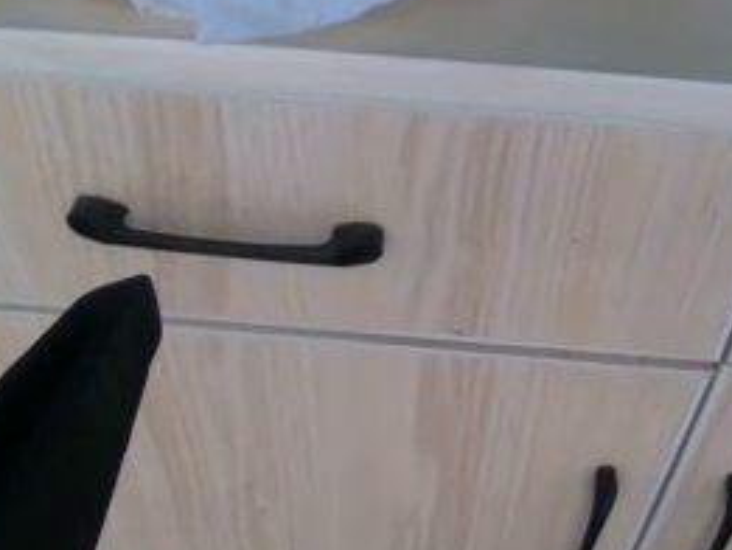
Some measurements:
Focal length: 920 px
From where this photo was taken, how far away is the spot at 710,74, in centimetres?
around 32.6 centimetres
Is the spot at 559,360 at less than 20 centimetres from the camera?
no
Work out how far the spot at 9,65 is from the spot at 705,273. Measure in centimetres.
around 28.1 centimetres
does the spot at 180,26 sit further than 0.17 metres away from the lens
yes
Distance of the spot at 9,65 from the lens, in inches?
around 14.0 inches
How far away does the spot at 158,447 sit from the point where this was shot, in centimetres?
around 52.3 centimetres
